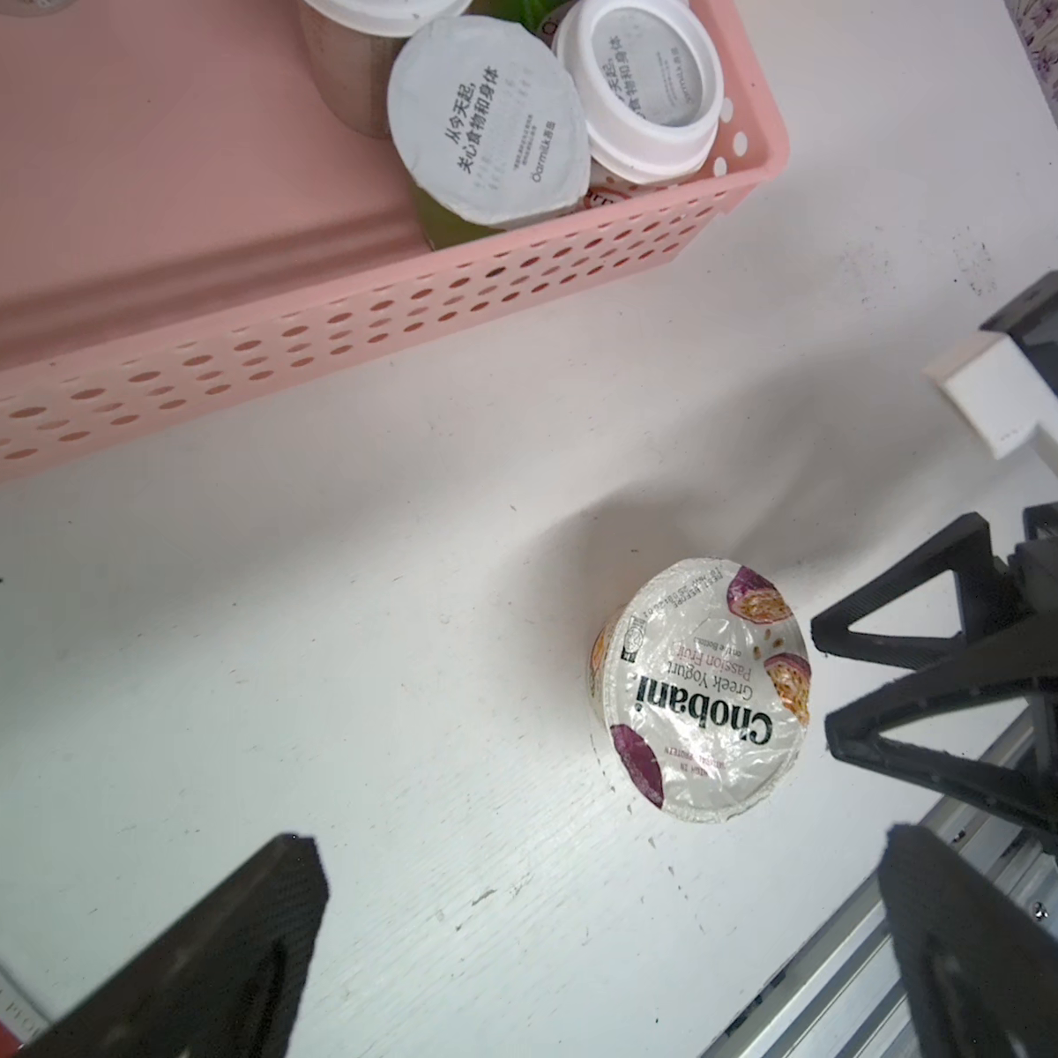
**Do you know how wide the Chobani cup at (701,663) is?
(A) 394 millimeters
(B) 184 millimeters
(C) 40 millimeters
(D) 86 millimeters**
D

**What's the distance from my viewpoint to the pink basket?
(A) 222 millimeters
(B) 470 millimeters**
A

